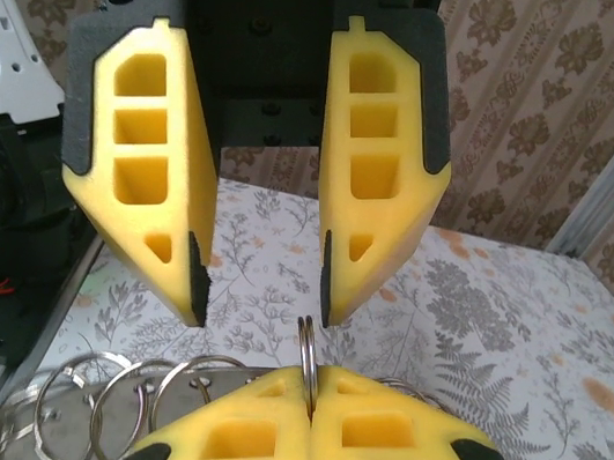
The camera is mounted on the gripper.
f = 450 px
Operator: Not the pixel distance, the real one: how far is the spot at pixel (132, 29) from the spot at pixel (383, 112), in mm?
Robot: 60
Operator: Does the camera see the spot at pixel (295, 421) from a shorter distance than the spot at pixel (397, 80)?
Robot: Yes
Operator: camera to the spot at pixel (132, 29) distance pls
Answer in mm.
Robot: 101
